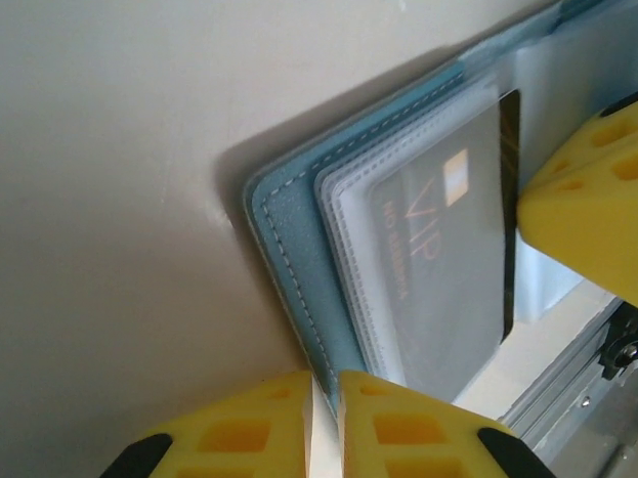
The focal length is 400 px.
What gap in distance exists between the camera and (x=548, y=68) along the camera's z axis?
0.352ft

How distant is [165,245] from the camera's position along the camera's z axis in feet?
0.22

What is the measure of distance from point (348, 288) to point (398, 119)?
3.7 cm

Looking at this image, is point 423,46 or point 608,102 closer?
point 423,46

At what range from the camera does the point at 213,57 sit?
61 millimetres

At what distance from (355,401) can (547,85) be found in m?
0.10

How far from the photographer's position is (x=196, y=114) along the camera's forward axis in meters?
0.06

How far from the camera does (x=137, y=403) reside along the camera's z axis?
0.242ft

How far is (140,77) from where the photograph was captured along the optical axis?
0.06 metres

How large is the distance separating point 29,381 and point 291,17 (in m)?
0.07

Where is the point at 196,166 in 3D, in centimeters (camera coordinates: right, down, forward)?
(-2.0, -1.2, 6.5)

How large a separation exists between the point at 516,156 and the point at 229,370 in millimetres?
94

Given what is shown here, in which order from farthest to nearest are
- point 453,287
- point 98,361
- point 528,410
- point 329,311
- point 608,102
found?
1. point 528,410
2. point 608,102
3. point 453,287
4. point 329,311
5. point 98,361

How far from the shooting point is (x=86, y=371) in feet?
0.22

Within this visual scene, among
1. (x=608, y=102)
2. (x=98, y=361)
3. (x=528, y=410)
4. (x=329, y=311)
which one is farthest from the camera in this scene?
(x=528, y=410)

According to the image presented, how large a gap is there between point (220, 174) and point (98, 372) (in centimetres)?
3.9

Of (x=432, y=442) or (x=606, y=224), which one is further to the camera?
(x=606, y=224)

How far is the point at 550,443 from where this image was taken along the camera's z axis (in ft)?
0.96

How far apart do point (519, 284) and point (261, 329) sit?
97mm

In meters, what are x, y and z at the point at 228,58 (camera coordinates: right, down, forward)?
(-0.014, -0.028, 0.063)

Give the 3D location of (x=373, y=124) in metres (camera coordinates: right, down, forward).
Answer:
(0.011, -0.023, 0.080)

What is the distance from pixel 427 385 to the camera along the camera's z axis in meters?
0.12

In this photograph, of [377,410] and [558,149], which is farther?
[558,149]
